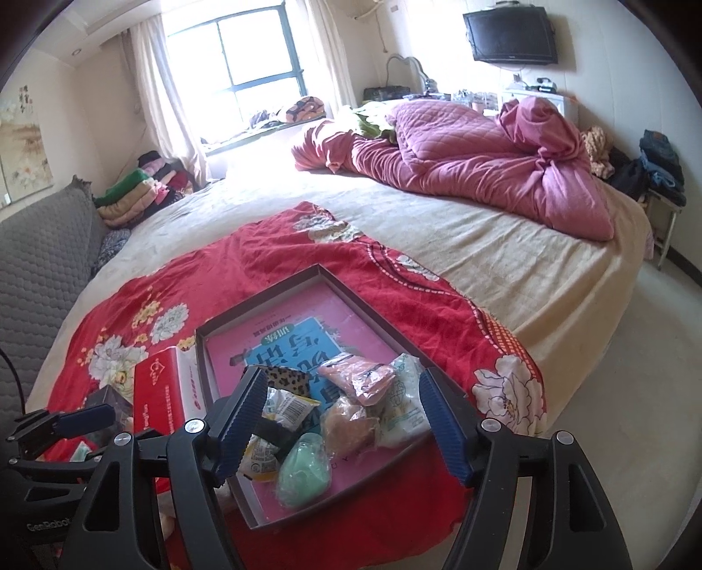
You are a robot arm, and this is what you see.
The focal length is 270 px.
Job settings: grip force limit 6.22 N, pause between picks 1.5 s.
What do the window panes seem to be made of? They seem to be made of glass.
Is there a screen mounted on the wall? Yes, a dark flat screen is mounted on the wall.
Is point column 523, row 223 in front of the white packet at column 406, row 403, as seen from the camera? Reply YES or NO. NO
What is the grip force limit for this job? 6.22 N
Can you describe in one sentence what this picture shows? A two-jawed gripper is held over a shallow open box of small wrapped items on a large bed in a bright bedroom.
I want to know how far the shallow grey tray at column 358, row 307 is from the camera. 35.5 centimeters
